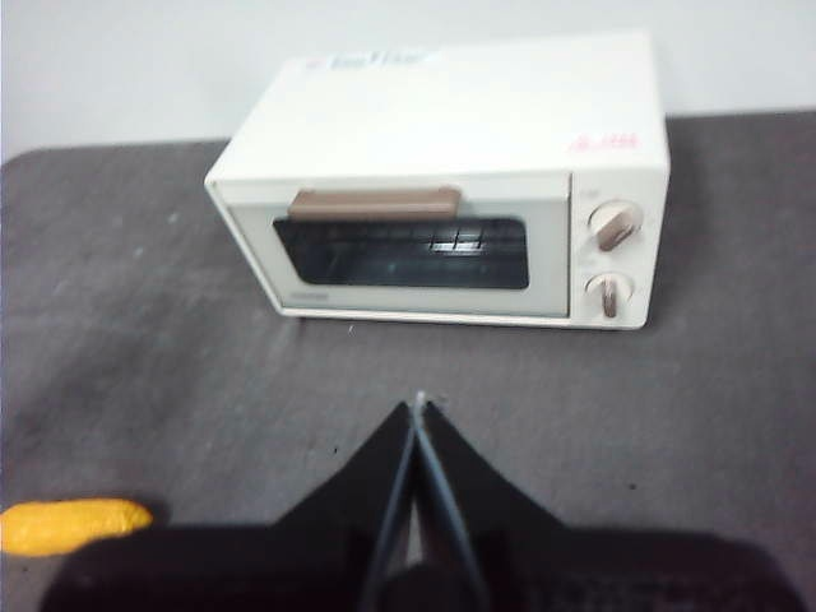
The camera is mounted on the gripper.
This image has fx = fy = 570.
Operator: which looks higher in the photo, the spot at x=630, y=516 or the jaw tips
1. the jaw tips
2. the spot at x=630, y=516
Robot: 1. the jaw tips
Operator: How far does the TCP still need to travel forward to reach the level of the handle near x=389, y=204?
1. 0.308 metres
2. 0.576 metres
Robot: 1. 0.308 metres
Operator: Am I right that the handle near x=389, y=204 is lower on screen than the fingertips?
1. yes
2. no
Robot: 2. no
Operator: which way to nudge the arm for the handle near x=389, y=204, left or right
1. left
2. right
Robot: 1. left
